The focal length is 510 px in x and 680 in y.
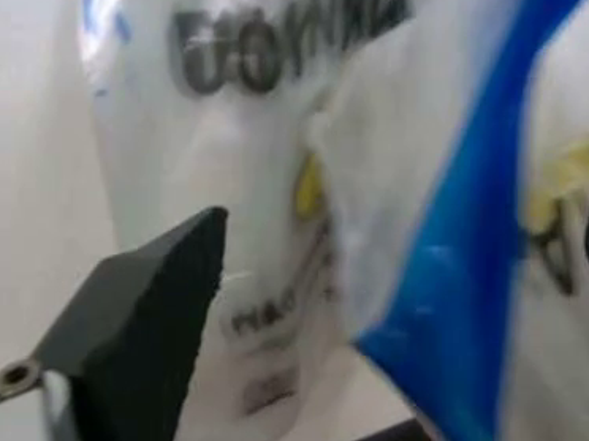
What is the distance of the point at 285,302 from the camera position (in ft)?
1.198

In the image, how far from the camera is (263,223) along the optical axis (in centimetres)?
32.9

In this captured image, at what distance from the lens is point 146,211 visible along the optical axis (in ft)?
0.988

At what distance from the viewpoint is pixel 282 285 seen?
35.7 centimetres

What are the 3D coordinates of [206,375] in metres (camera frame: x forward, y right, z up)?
(0.362, -0.058, -0.080)

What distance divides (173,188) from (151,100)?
0.129ft

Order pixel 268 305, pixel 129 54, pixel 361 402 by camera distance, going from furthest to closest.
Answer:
pixel 361 402, pixel 268 305, pixel 129 54

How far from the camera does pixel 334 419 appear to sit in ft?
1.826

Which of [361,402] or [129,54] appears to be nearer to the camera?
[129,54]

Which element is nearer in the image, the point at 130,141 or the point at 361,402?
the point at 130,141

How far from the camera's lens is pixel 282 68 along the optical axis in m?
0.293

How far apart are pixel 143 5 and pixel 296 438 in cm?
38.4

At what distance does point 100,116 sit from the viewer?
27.8 cm

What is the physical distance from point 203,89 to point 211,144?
0.080ft

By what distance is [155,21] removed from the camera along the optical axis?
10.62 inches

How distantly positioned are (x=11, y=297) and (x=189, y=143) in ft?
0.509

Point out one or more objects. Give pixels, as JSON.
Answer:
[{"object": "garbage bag", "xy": [493, 247]}]

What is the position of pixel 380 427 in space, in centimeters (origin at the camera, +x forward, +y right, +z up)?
(60.1, 10.4, -18.5)
